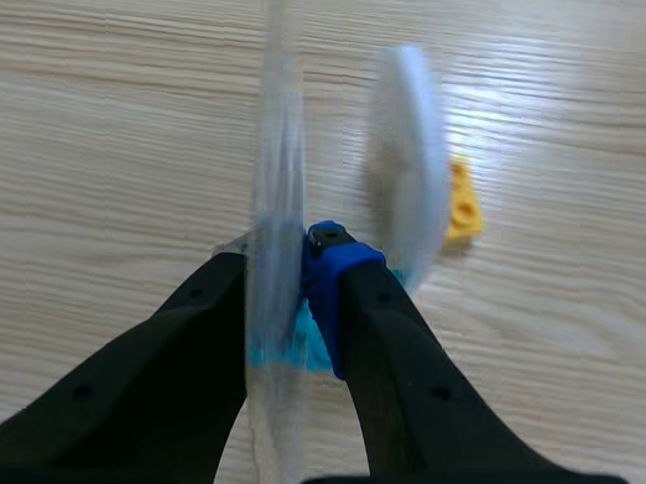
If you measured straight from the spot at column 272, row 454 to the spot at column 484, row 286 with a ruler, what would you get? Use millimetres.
111 mm

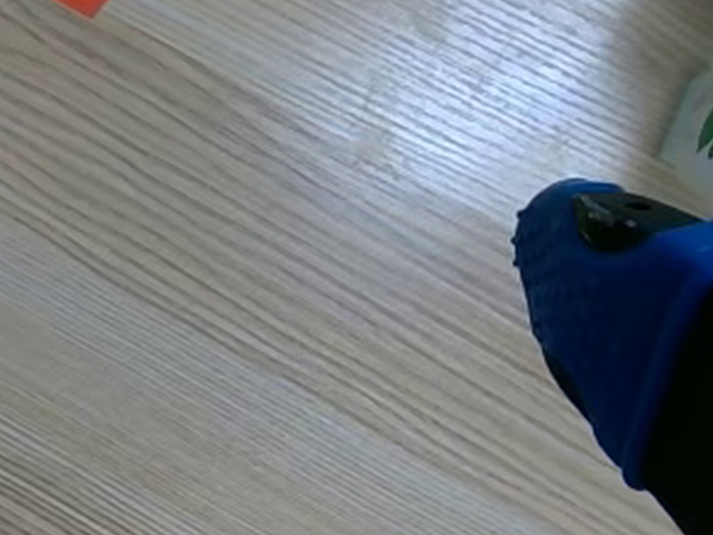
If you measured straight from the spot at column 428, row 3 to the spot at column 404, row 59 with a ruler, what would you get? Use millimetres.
24 mm

